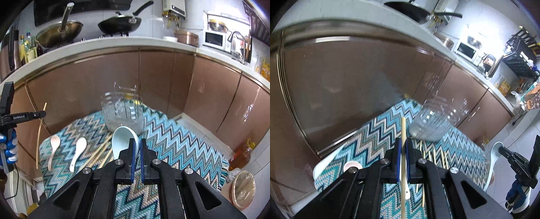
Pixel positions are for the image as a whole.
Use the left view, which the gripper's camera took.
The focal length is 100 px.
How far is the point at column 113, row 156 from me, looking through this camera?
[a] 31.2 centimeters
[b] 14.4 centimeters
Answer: [a] 31.2 centimeters
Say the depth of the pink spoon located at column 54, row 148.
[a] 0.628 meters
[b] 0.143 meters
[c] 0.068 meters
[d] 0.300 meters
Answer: [d] 0.300 meters
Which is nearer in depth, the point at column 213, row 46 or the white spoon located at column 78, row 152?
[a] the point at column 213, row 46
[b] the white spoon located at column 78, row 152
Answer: [b] the white spoon located at column 78, row 152
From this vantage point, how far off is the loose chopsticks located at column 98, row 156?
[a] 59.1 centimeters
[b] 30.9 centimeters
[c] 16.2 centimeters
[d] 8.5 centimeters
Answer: [b] 30.9 centimeters
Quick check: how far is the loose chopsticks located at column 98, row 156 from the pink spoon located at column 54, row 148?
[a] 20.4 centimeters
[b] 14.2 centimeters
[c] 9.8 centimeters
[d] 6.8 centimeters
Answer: [a] 20.4 centimeters
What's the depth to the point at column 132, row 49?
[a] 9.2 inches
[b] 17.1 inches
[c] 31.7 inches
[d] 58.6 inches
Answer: [b] 17.1 inches
